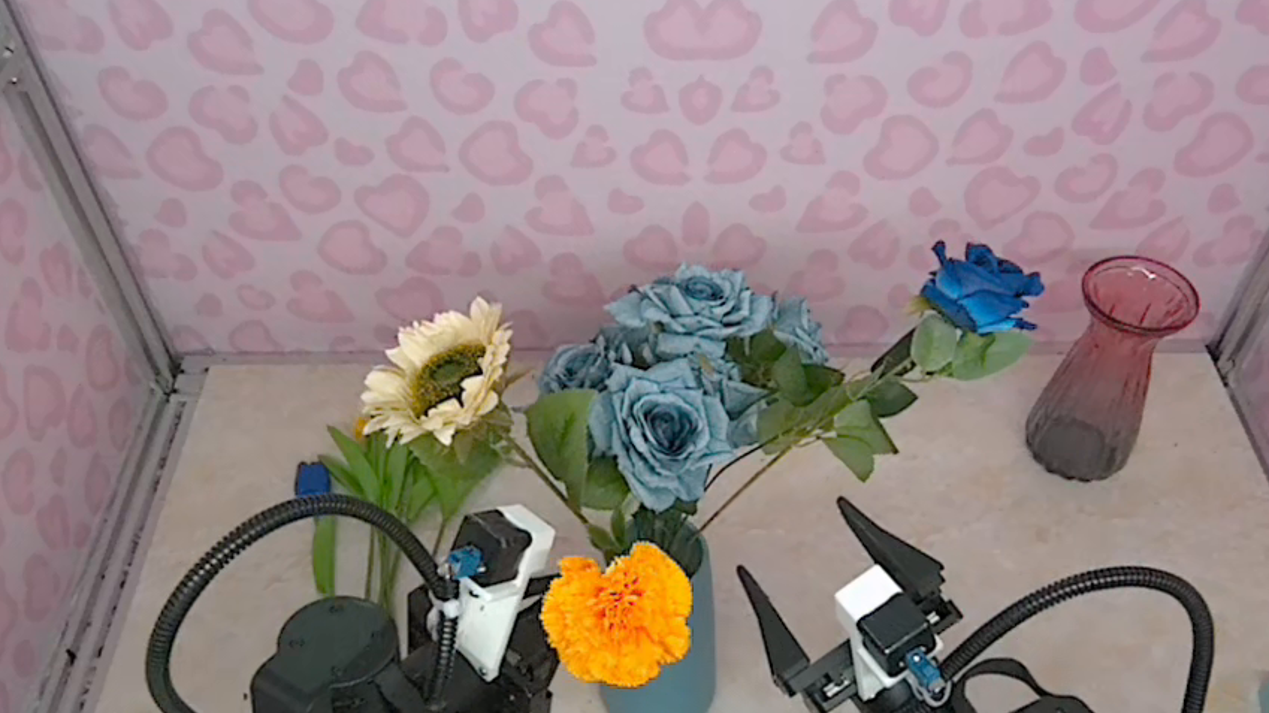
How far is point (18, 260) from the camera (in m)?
1.01
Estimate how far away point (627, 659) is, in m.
0.57
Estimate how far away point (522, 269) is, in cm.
117.2
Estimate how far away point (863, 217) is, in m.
1.13
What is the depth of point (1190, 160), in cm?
108.7
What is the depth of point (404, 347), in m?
0.66
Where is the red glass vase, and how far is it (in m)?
(1085, 422), 1.070 m
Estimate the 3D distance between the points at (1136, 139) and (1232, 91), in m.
0.09
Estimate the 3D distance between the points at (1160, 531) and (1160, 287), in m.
0.24
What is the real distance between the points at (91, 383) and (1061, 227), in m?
1.00
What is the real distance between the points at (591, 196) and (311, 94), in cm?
27.7
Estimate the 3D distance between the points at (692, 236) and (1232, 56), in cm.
51.6
